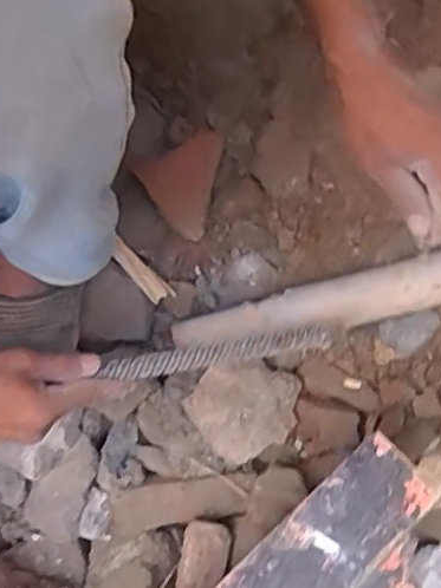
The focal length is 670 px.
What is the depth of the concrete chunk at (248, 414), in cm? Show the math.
Edges: (181, 401), (296, 401)
Physical size ≈ 10.8 cm
Apparent size = 296 - 181 = 115 px
Distance from the camera = focal length · physical size / apparent size = 670 · 10.8 / 115 = 62.9 cm
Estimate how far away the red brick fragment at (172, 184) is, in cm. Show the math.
Edges: (144, 160), (198, 240)
Physical size ≈ 9.2 cm
Apparent size = √((198 - 144)² + (240 - 160)²) = 97 px
Distance from the camera = focal length · physical size / apparent size = 670 · 9.2 / 97 = 63.5 cm
